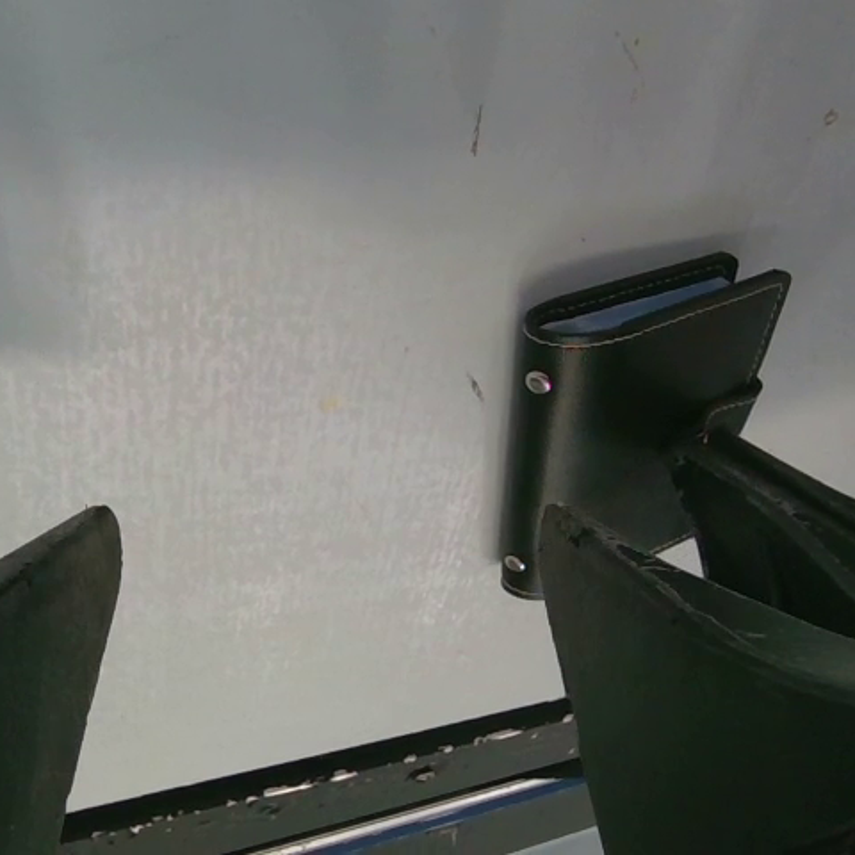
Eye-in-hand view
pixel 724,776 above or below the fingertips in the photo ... below
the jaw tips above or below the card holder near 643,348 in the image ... below
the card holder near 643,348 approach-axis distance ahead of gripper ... 6.1 centimeters
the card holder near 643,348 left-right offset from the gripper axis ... right 8.2 centimeters
